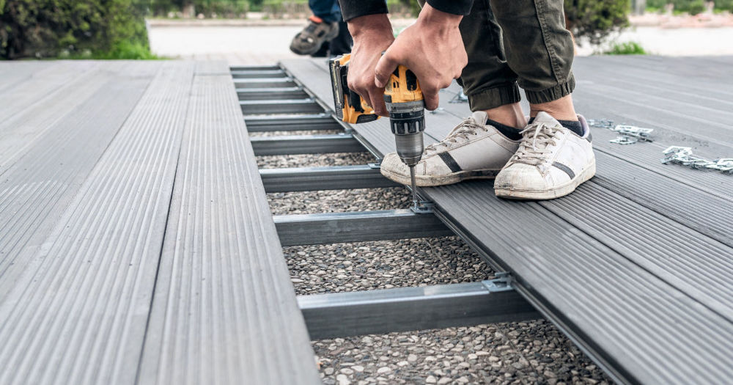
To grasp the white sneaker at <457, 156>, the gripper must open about 0.09m.
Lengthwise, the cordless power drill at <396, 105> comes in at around 0.22m.
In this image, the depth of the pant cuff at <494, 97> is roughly 1.72m.
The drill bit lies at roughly 1.59m from the camera.
